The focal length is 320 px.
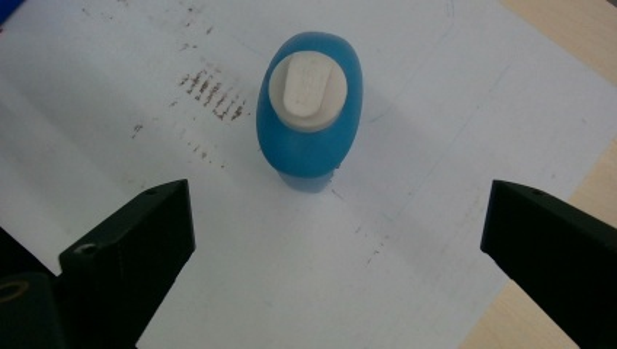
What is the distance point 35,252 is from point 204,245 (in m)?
0.172

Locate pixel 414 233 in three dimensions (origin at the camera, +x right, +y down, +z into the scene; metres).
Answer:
(0.104, 0.058, 0.310)

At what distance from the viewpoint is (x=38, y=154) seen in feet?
1.066

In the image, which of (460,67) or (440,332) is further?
(460,67)

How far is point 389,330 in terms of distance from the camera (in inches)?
11.88

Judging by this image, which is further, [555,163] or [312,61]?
[555,163]

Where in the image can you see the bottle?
[309, 138]

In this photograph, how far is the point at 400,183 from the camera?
31.4 cm

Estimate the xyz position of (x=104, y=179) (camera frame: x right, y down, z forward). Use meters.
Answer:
(-0.209, 0.006, 0.321)

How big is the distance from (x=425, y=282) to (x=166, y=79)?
333 millimetres

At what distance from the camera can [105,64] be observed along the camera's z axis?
332 millimetres

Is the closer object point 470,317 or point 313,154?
point 313,154

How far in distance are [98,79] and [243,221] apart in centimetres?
21.6

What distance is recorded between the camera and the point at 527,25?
32.6cm

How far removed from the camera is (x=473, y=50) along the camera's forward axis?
0.324 metres

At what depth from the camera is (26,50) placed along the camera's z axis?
33.5 cm

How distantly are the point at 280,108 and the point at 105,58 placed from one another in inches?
12.12

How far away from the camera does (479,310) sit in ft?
0.987
